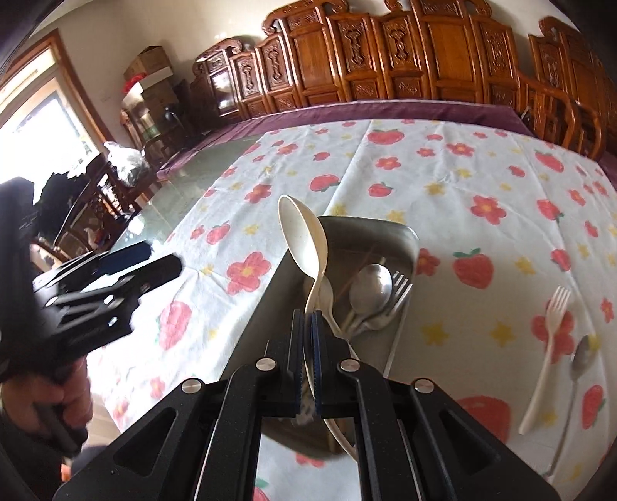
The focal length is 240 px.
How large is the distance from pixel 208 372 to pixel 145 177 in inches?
68.84

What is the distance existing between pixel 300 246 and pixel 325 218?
0.09 meters

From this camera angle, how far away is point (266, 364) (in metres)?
0.08

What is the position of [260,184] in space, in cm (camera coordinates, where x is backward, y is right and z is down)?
(-44.5, -9.1, -14.8)

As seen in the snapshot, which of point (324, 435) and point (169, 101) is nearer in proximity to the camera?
point (324, 435)

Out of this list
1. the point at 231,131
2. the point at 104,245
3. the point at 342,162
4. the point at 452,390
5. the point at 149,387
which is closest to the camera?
the point at 452,390

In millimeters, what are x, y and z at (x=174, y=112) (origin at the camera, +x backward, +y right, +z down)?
(-1268, -955, -1066)

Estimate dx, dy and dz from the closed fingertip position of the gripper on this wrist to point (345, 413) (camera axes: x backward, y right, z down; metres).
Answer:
(0.062, 0.012, 0.015)

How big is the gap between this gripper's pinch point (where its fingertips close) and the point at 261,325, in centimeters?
9.3

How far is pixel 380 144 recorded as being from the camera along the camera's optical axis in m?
0.41

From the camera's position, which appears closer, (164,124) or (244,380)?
(244,380)

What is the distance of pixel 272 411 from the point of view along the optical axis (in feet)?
0.22

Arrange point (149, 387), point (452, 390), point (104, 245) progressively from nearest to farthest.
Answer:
point (452, 390)
point (149, 387)
point (104, 245)

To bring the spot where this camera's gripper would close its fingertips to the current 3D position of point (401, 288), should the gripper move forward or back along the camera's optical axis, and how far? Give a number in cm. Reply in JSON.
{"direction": "forward", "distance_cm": 7.6}

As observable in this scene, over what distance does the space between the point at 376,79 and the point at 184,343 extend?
49.55 inches

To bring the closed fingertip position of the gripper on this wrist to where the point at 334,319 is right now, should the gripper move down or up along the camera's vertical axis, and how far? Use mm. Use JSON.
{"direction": "down", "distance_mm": 22}

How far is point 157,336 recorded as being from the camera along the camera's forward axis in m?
0.29

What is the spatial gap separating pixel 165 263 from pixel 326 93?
127.5 cm

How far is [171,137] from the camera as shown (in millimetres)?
1343

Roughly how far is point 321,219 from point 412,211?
0.431 ft

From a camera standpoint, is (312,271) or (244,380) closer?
(244,380)

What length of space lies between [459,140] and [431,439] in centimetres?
50.6

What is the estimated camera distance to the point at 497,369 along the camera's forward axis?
144 millimetres

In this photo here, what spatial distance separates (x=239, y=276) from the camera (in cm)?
31.0

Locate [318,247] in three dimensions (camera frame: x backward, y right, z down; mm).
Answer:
(-143, 7, -7)

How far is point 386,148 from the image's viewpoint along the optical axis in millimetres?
399

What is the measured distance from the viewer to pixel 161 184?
4.660ft
